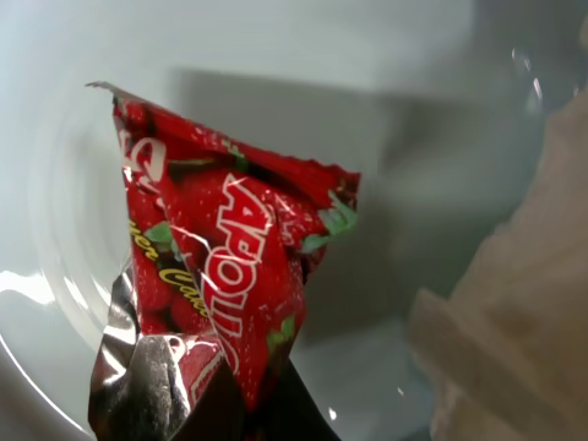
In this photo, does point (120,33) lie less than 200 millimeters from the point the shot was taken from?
Yes

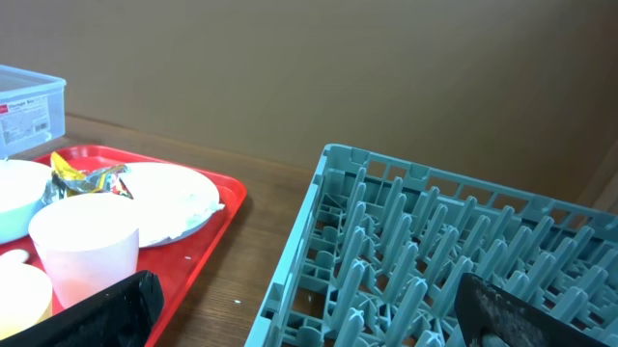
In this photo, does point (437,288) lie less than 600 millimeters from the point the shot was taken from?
Yes

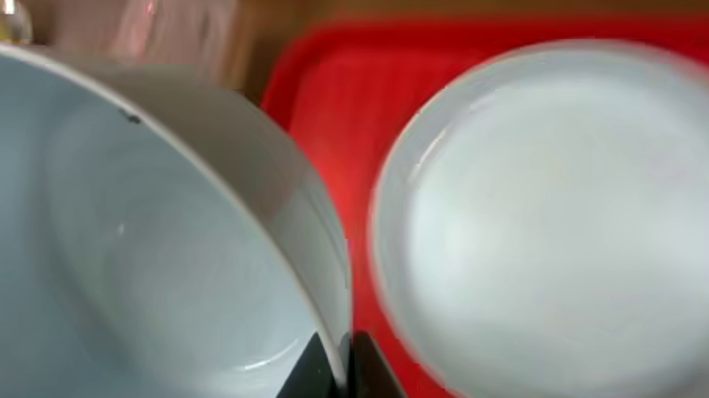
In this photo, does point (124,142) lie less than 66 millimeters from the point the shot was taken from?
No

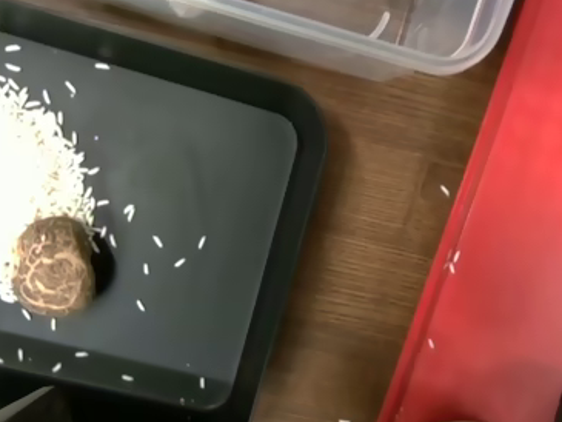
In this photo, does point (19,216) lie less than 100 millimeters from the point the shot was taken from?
No

